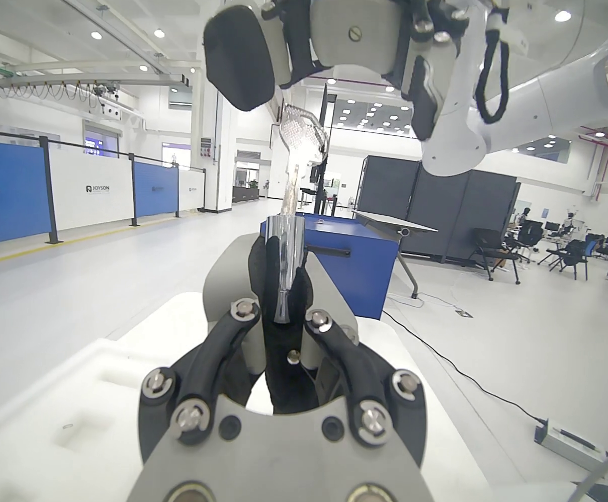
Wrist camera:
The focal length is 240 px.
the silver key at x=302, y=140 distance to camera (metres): 0.13
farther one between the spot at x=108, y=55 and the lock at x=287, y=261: spot at x=108, y=55
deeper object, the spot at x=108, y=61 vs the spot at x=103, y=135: spot at x=103, y=135
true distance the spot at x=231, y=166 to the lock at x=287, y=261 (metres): 6.47
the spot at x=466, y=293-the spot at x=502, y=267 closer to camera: spot at x=466, y=293
